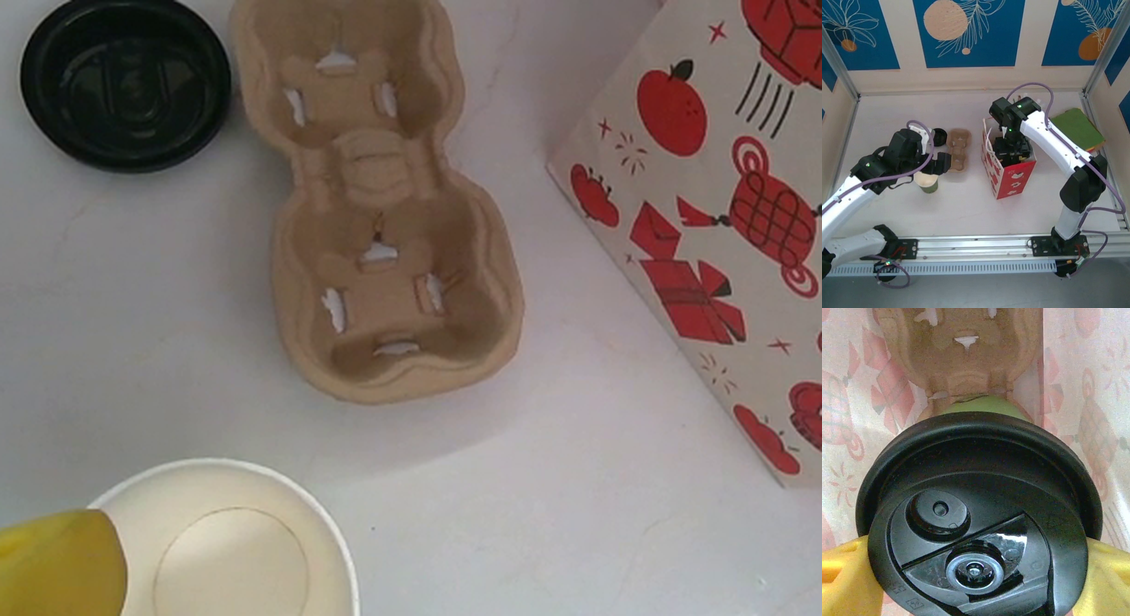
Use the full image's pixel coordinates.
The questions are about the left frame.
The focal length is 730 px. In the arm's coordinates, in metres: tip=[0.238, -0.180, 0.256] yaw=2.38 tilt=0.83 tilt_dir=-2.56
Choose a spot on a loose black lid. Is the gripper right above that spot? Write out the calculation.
Loose black lid: at (124, 80)
Going straight down, the gripper lands at: (352, 546)
Gap right in the image: about -0.120 m
Gap up in the image: about 0.212 m
Image right, in the arm's axes = (cos(yaw), sin(yaw)) = (cos(2.38), sin(2.38)) = (-0.724, 0.690)
Image up, in the arm's axes = (-sin(yaw), cos(yaw)) = (-0.690, -0.724)
Move = gap right * image right + gap up * image up = -0.120 * (-0.724, 0.690) + 0.212 * (-0.690, -0.724) = (-0.059, -0.236) m
Target = tip + move = (0.238, -0.180) + (-0.059, -0.236) = (0.179, -0.416) m
Length of the move = sqrt((-0.059)^2 + (-0.236)^2) = 0.243 m
Lined up (within 0.02 m)? 0.243 >= 0.02, so no
